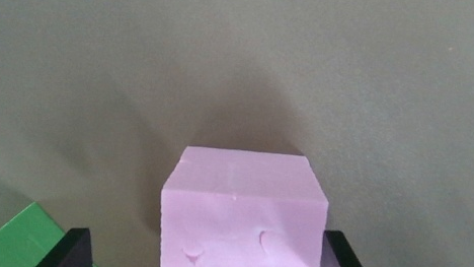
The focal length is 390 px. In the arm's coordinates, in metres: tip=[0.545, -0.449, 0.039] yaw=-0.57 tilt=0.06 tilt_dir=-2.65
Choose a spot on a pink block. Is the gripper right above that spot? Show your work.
Pink block: pixel (244, 218)
Going straight down, the gripper lands at: (206, 252)
Error right in the picture ≈ 0.016 m
Error up in the picture ≈ 0.021 m
Picture right, in the arm's axes = (cos(yaw), sin(yaw)) = (cos(-0.57), sin(-0.57)) = (0.842, -0.540)
Picture up, in the arm's axes = (-sin(yaw), cos(yaw)) = (0.540, 0.842)
Move = error right * picture right + error up * picture up = 0.016 * (0.842, -0.540) + 0.021 * (0.540, 0.842) = (0.025, 0.009) m
New position = tip + move = (0.545, -0.449) + (0.025, 0.009) = (0.570, -0.440) m
Length of the move = sqrt(0.025^2 + 0.009^2) = 0.027 m
Lined up (within 0.02 m)? 0.027 >= 0.02, so no
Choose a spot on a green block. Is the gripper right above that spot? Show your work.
Green block: pixel (17, 247)
Going straight down, the gripper lands at: (206, 252)
Error right in the picture ≈ -0.092 m
Error up in the picture ≈ -0.007 m
Picture right, in the arm's axes = (cos(yaw), sin(yaw)) = (cos(-0.57), sin(-0.57)) = (0.842, -0.540)
Picture up, in the arm's axes = (-sin(yaw), cos(yaw)) = (0.540, 0.842)
Move = error right * picture right + error up * picture up = -0.092 * (0.842, -0.540) + (-0.007) * (0.540, 0.842) = (-0.081, 0.044) m
New position = tip + move = (0.545, -0.449) + (-0.081, 0.044) = (0.464, -0.405) m
Length of the move = sqrt((-0.081)^2 + 0.044^2) = 0.092 m
Lined up (within 0.02 m)? 0.092 >= 0.02, so no
